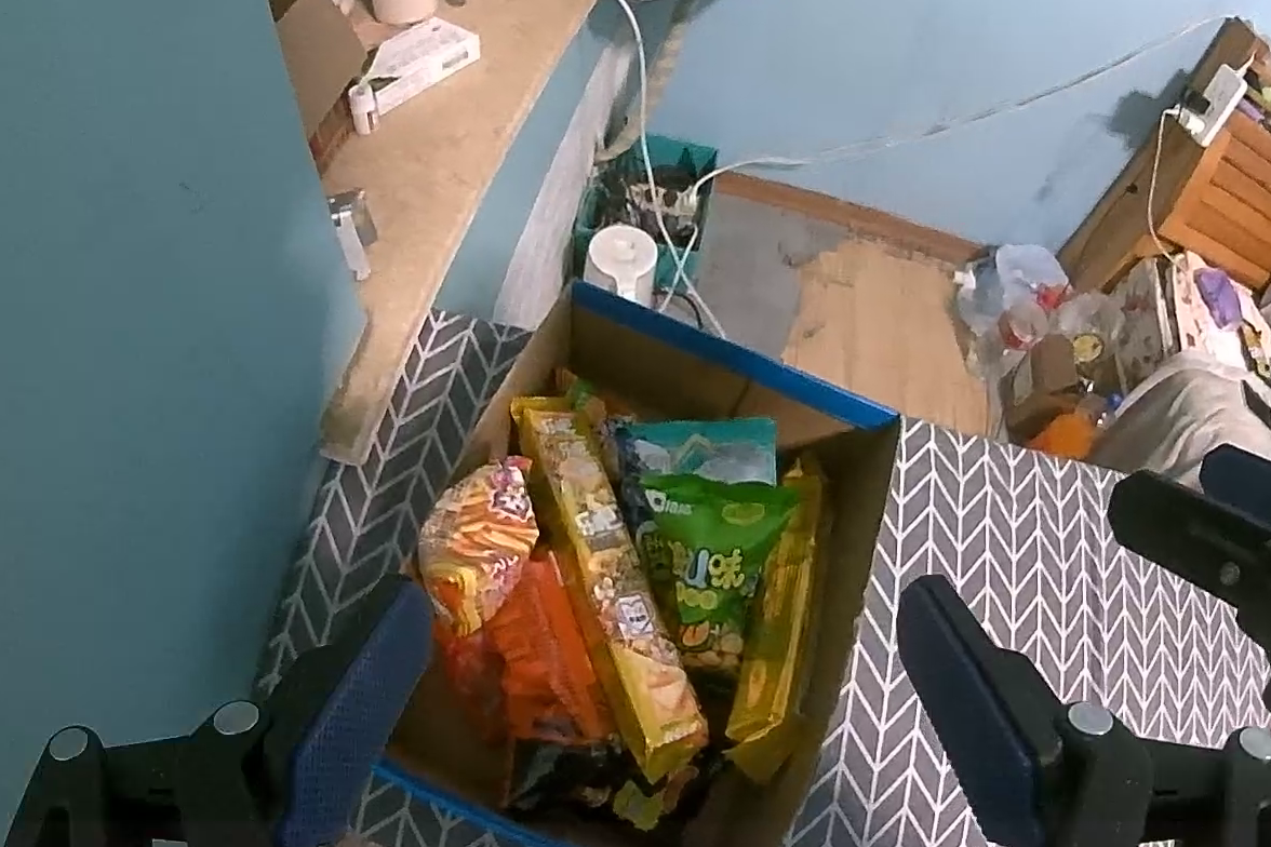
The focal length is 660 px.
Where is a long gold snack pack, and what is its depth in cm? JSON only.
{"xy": [638, 663], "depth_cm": 30.6}
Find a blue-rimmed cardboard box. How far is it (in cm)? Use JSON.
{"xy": [673, 371], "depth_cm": 43.6}
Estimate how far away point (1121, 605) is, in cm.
46.0
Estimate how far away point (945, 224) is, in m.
1.533
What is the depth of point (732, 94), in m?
1.351
